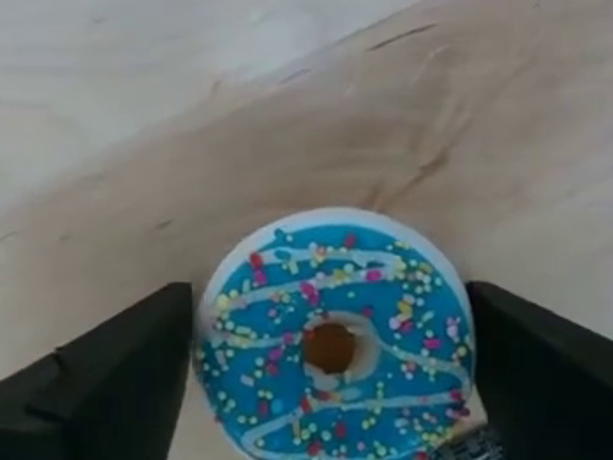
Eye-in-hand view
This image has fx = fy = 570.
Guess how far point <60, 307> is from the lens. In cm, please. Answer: about 10.6 centimeters
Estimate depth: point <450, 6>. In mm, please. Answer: about 102 millimeters
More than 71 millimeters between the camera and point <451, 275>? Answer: yes
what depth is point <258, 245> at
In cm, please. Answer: about 8.8 centimeters
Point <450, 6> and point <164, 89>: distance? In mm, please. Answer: about 53 millimeters
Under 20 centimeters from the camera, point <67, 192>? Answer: yes
